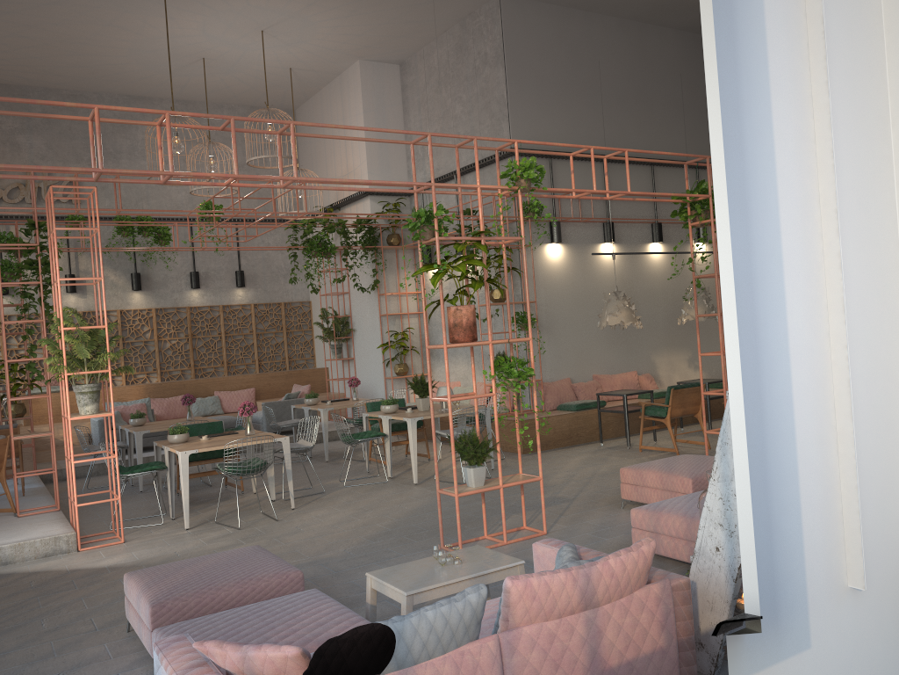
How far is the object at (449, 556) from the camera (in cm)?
482.1
